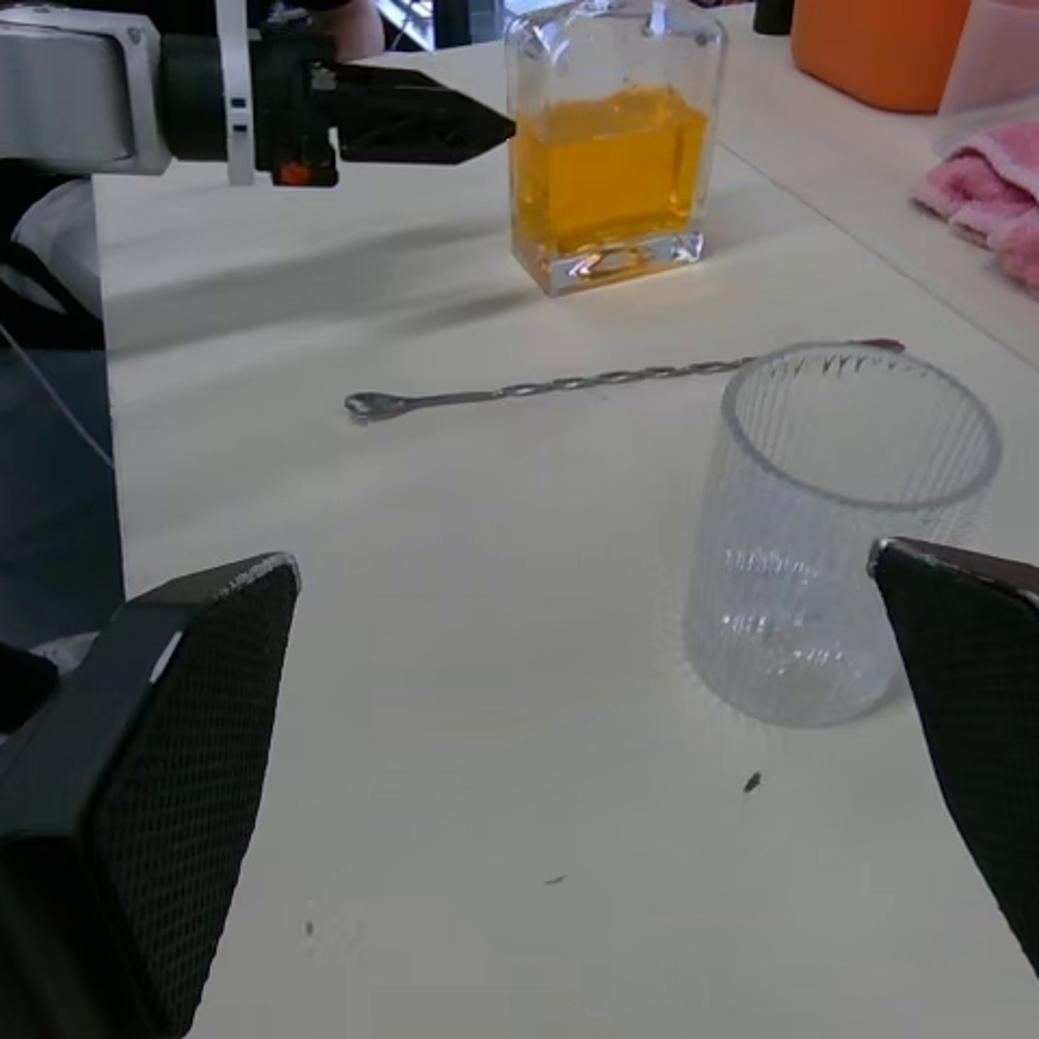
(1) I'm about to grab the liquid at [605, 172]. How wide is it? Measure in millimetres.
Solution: 91
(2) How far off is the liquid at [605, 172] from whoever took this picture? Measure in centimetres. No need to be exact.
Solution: 39
